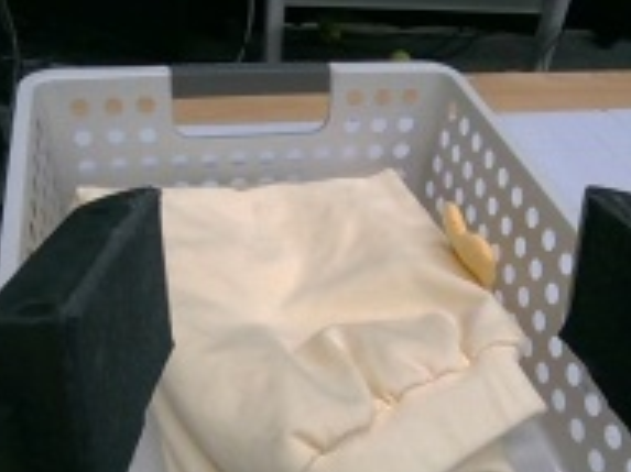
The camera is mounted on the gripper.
- Depth reading at the point at (4, 51)?
(A) 81.2 cm
(B) 120.1 cm
(C) 177.6 cm
- C
- what is distance of the point at (285, 344) to the camera
(A) 11.9 cm
(B) 26.1 cm
- B
- Estimate how far from the lens the point at (606, 1) is.
(A) 219.2 cm
(B) 428.8 cm
(C) 112.1 cm
- A
- Can you tell how much farther the camera is from the point at (206, 236) than from the point at (196, 368)?
(A) 14.9 cm
(B) 8.1 cm
(C) 4.4 cm
- B
